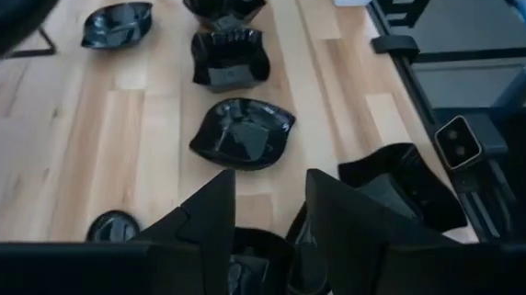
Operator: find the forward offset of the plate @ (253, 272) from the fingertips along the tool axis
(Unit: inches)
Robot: ~3.8 inches.
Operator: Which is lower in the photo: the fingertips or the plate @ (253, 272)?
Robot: The plate @ (253, 272).
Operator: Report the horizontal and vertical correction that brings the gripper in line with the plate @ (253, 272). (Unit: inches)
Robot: Left: 0.2 inches; down: 5.5 inches.
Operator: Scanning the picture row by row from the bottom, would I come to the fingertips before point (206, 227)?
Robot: No.
